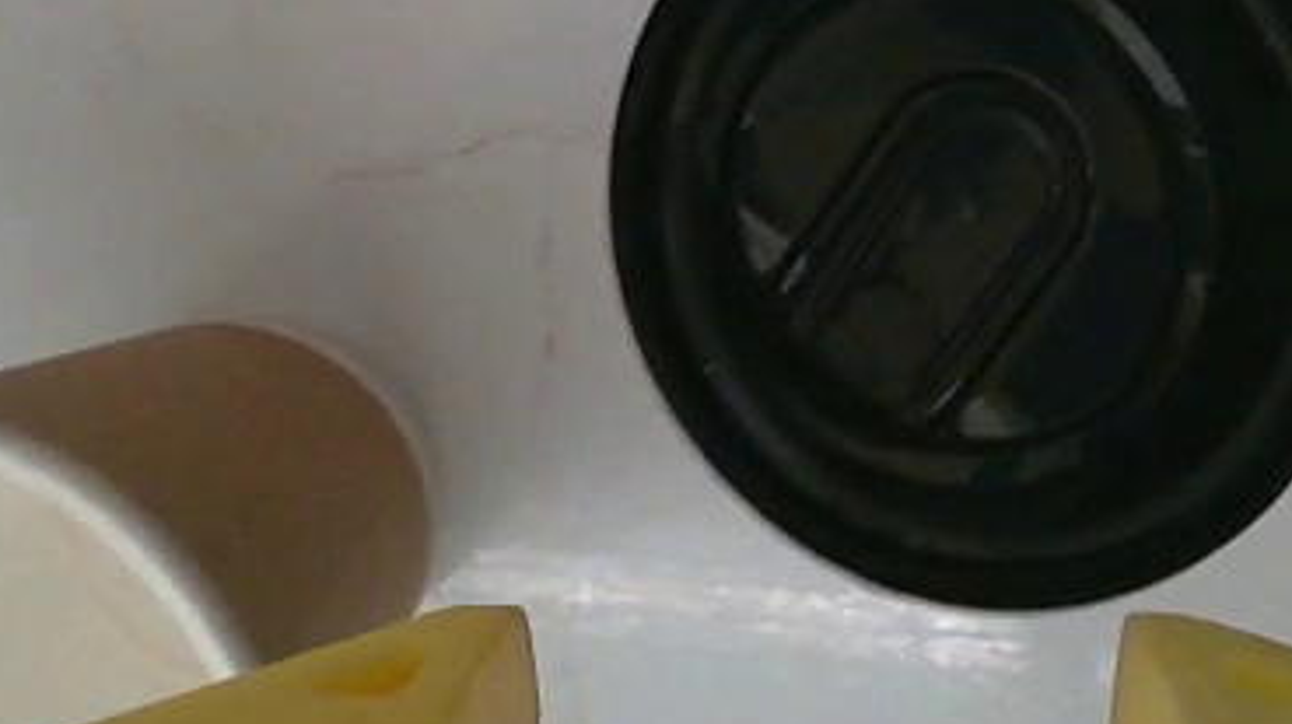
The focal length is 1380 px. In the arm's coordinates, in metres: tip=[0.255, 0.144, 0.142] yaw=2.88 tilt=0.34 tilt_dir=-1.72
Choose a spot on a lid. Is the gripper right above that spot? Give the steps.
Lid: pixel (999, 201)
Going straight down, the gripper lands at: (851, 374)
Gap right in the picture ≈ 0.020 m
Gap up in the picture ≈ 0.020 m
Picture right, in the arm's axes = (cos(yaw), sin(yaw)) = (cos(2.88), sin(2.88)) = (-0.966, 0.259)
Picture up, in the arm's axes = (-sin(yaw), cos(yaw)) = (-0.259, -0.966)
Move = gap right × picture right + gap up × picture up = 0.020 × (-0.966, 0.259) + 0.020 × (-0.259, -0.966) = (-0.025, -0.014) m
Goal = tip + move = (0.255, 0.144) + (-0.025, -0.014) = (0.230, 0.130) m
Length of the move = √((-0.025)² + (-0.014)²) = 0.029 m
Lined up (within 0.02 m)? 0.029 ≥ 0.02, so no
